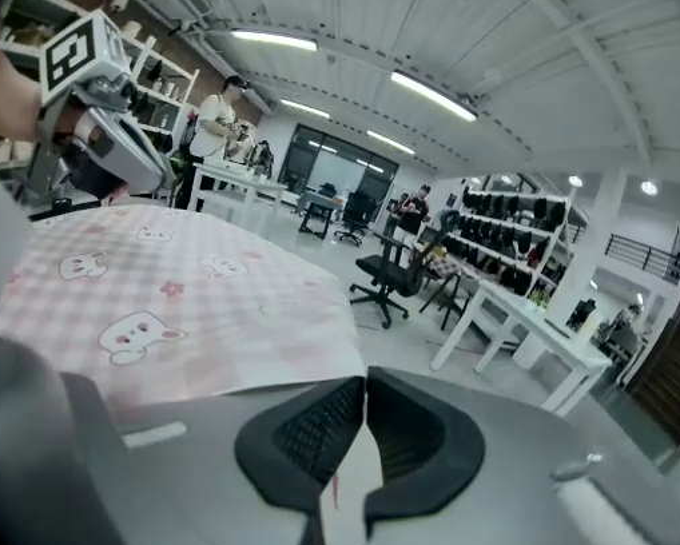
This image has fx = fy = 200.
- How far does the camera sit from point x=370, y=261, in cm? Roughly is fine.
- 174 cm
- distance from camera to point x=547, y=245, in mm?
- 1322 mm
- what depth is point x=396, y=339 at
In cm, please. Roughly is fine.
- 154 cm
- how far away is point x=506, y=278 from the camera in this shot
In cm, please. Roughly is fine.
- 175 cm
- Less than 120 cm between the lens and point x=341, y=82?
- no
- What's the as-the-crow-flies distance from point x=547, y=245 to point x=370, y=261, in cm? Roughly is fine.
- 177 cm
